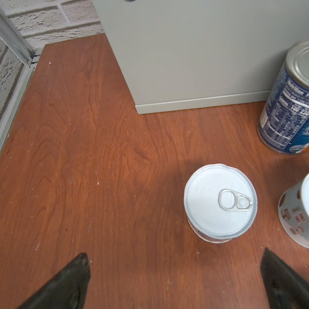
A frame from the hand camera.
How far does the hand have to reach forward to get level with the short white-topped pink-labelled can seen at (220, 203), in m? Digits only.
0.08
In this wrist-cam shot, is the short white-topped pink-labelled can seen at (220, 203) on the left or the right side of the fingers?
right
